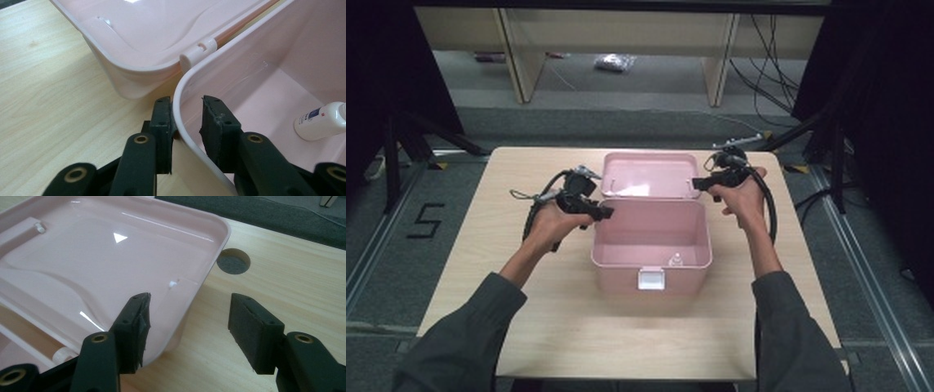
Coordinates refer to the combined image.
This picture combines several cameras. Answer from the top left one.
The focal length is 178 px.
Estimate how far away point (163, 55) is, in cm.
11.5
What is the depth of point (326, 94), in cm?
23.1
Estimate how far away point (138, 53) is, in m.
0.116
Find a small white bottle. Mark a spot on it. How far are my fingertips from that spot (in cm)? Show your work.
Where the fingertips would meet: at (187, 109), depth ≈ 11.4 cm
Small white bottle: at (320, 119), depth ≈ 18.6 cm
Forward = object depth − fingertip depth = 18.6 − 11.4 = 7.2 cm
Right of the fingertips ≈ 14.6 cm
Down from the fingertips ≈ 1.5 cm
Straight-line distance = √(forward² + right² + down²) = √(7.2² + 14.6² + 1.5²) = 16.3 cm
